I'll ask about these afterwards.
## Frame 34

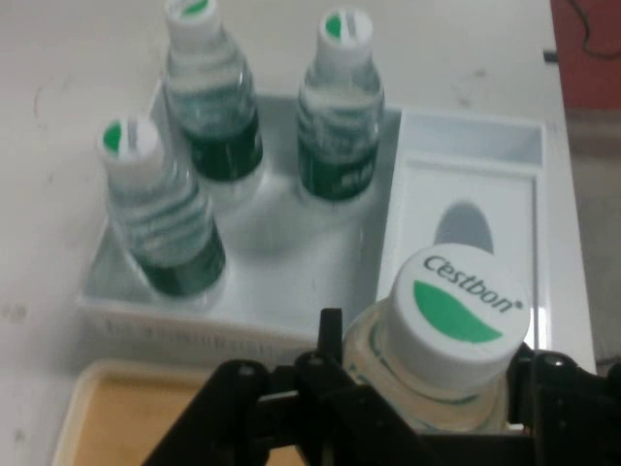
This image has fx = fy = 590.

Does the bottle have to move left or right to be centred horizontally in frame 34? right
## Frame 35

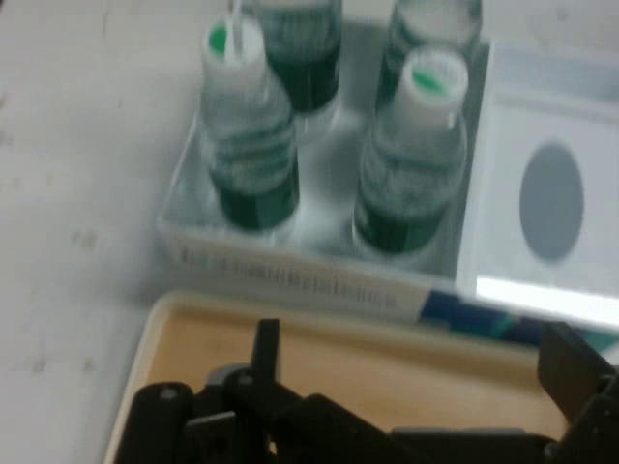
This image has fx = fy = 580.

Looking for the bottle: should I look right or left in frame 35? right
